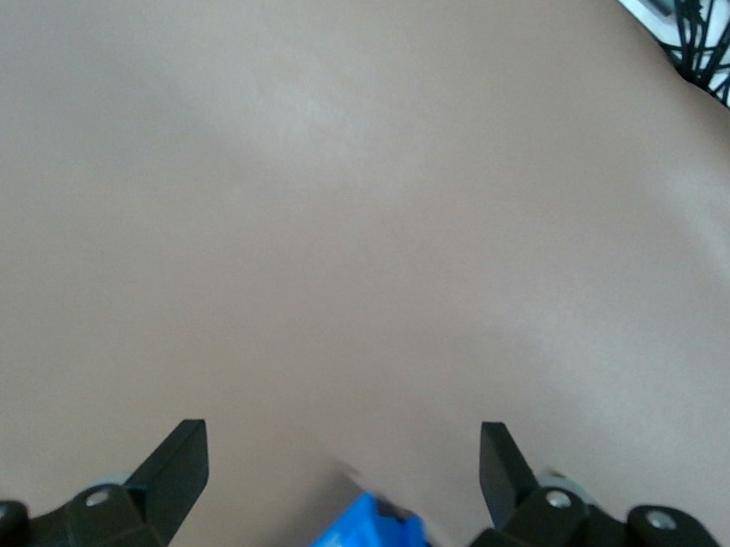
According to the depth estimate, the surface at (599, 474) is 52.4 cm from the camera.
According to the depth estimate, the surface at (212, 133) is 52.9 cm from the camera.
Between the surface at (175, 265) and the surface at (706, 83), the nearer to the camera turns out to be the surface at (706, 83).
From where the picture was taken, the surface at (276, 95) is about 51.7 cm away.
